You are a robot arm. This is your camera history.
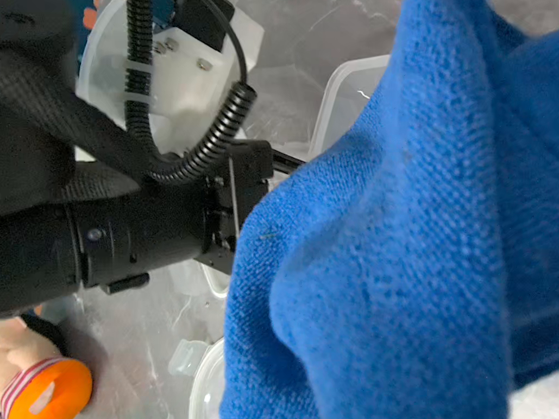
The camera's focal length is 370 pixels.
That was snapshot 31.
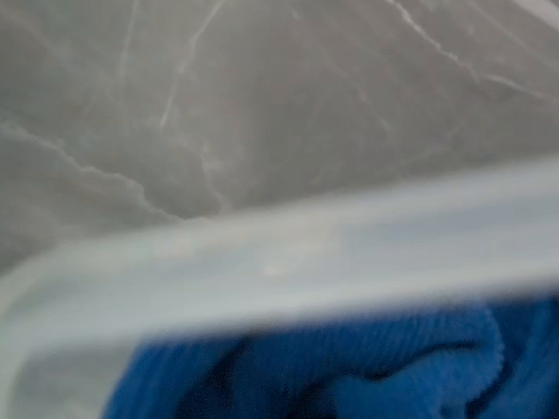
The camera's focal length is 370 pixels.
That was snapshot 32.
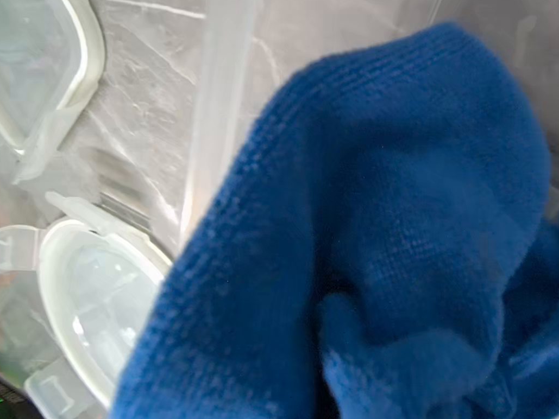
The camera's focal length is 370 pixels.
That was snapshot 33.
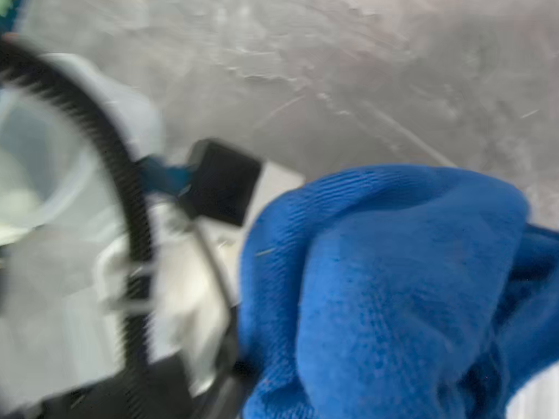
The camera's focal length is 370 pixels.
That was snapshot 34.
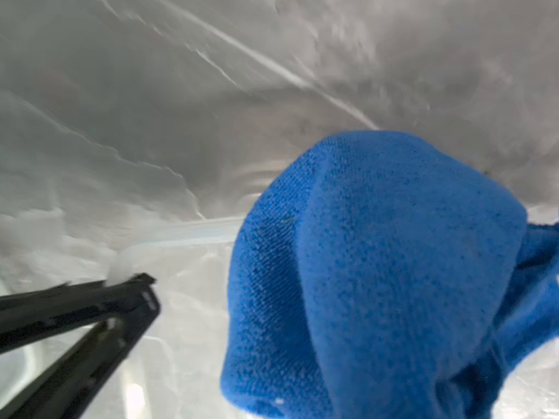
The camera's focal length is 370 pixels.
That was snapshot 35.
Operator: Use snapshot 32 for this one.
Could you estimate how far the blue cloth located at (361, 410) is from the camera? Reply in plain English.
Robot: The blue cloth located at (361, 410) sits about 7.1 cm away.
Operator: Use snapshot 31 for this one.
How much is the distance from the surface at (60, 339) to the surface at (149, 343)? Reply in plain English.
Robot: About 19.5 cm.
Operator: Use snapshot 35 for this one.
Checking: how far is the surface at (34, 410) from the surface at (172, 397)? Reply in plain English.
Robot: Straight line: 15.0 cm.
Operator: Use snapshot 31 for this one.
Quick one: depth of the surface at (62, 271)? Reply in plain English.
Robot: Somewhere near 17.0 cm.
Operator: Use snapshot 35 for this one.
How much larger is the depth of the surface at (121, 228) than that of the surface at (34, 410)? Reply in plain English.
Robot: Around 14.8 cm deeper.
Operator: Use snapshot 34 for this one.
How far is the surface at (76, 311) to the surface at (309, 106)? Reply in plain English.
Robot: Close to 32.6 cm.
